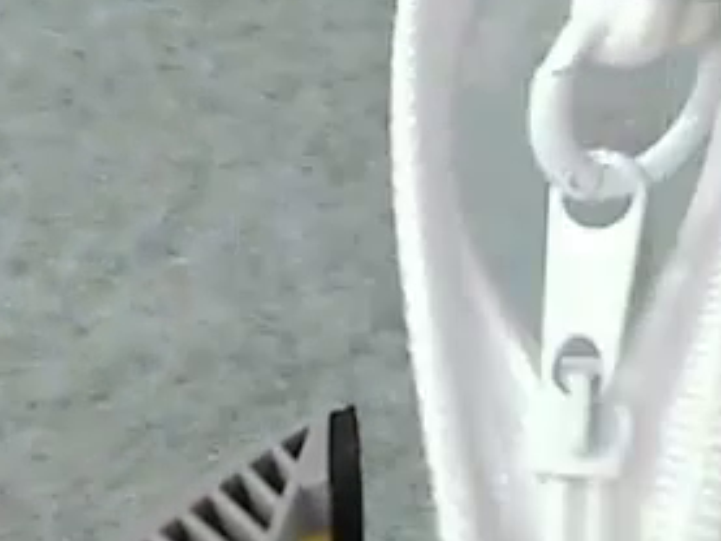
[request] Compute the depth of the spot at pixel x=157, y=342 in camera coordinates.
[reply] 14.4 in
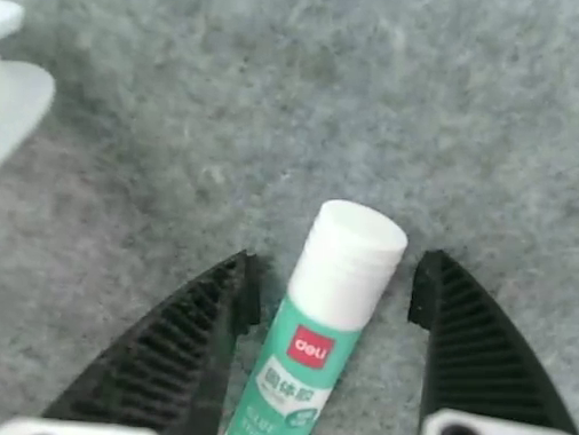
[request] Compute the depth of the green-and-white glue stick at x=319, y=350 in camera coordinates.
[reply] 4.7 in
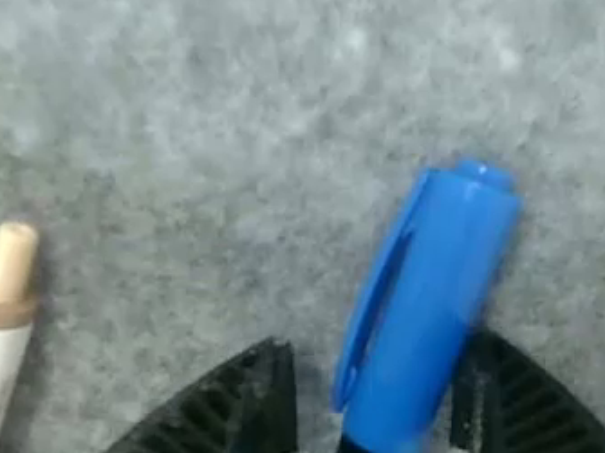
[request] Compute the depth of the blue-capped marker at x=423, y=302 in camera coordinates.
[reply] 4.4 in
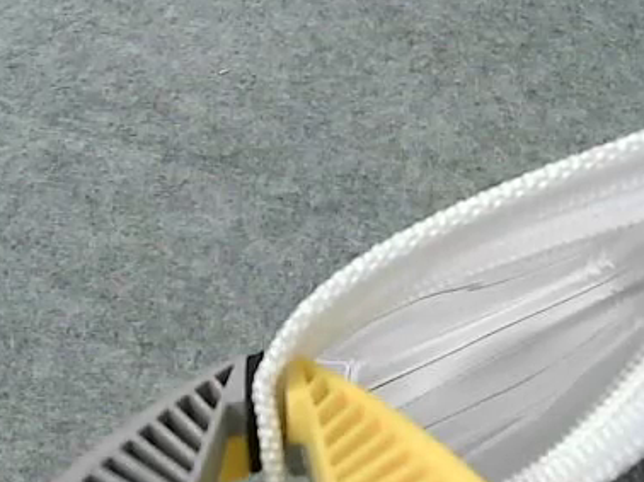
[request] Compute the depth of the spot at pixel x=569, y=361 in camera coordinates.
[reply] 5.9 in
